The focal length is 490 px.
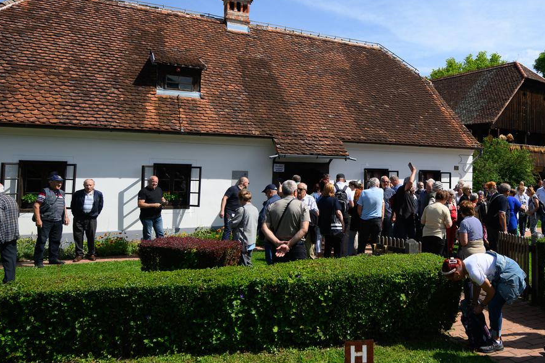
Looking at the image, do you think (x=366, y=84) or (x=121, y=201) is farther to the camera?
(x=366, y=84)

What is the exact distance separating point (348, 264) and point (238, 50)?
1383 cm

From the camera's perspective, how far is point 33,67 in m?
15.4

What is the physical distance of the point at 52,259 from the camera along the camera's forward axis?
12.8 metres

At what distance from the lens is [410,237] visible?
39.1ft

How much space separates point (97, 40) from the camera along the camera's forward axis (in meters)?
16.9

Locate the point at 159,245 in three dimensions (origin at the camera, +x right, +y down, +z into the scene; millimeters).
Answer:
(-2005, 1132, 9675)

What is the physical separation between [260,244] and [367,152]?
567 centimetres

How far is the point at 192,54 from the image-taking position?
57.2 ft

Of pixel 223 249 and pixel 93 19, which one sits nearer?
pixel 223 249

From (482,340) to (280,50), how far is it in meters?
16.0

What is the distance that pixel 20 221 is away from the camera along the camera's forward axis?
1426 cm

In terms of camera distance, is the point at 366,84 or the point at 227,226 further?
the point at 366,84

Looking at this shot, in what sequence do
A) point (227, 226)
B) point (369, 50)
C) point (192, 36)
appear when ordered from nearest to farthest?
point (227, 226), point (192, 36), point (369, 50)

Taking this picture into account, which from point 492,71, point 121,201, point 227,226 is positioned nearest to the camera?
point 227,226

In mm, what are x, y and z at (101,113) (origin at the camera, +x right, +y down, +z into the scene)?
(-4753, -2005, 14744)

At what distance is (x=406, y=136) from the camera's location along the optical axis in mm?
18307

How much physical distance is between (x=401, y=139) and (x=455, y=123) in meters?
3.64

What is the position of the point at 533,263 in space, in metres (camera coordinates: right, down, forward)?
(4.45, 1.41, 7.86)

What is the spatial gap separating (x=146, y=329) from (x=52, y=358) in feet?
3.62

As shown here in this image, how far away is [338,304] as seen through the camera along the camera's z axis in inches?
253

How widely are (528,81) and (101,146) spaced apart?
2609 cm

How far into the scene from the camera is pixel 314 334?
646 centimetres
